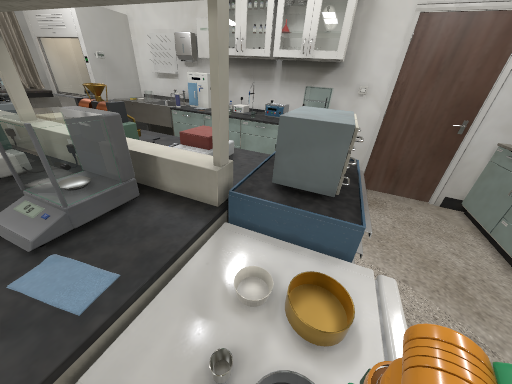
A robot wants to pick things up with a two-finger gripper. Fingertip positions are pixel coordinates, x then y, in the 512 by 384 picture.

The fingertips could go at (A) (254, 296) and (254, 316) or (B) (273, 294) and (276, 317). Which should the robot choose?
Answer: A

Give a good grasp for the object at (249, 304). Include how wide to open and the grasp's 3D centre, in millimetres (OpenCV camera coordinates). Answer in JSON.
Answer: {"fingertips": [[252, 316], [254, 296]], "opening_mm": 49, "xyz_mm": [-6, 271, 485]}

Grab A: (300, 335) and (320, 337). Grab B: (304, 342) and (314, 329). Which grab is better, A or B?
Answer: B

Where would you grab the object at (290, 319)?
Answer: [[310, 349], [317, 327]]

